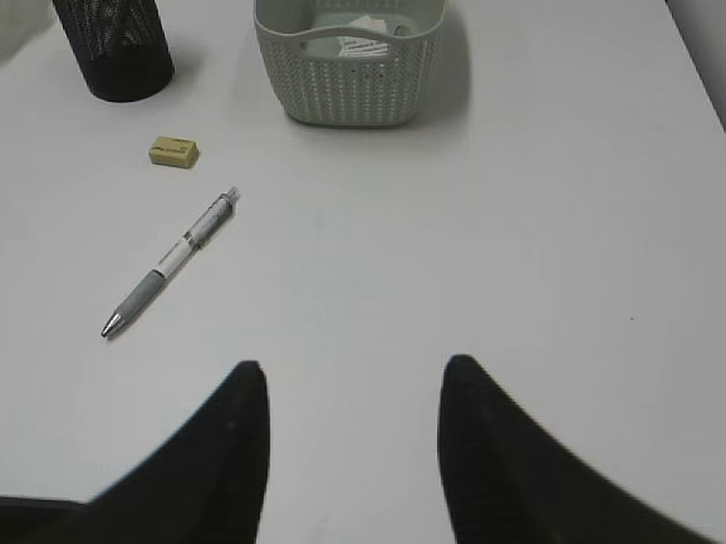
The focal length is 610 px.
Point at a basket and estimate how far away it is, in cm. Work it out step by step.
Location: (329, 81)
Edge pixels: (265, 63), (436, 63)
Size in pixels = 436 - 265 = 171 px
Actual size ≈ 13.2 cm
Distance from the camera = focal length · actual size / size in pixels = 610 · 13.2 / 171 = 47.1 cm
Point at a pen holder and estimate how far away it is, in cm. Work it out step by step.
Location: (117, 40)
Edge pixels: (76, 55), (163, 31)
Size in pixels = √((163 - 76)² + (55 - 31)²) = 90 px
Actual size ≈ 7.4 cm
Distance from the camera = focal length · actual size / size in pixels = 610 · 7.4 / 90 = 50.2 cm
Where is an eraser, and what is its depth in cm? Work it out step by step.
Location: (167, 151)
Edge pixels: (151, 148), (197, 155)
Size in pixels = √((197 - 151)² + (155 - 148)²) = 47 px
Actual size ≈ 3.6 cm
Distance from the camera = focal length · actual size / size in pixels = 610 · 3.6 / 47 = 46.7 cm
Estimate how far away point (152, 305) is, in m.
0.41
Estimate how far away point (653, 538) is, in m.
0.07
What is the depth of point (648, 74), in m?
0.55
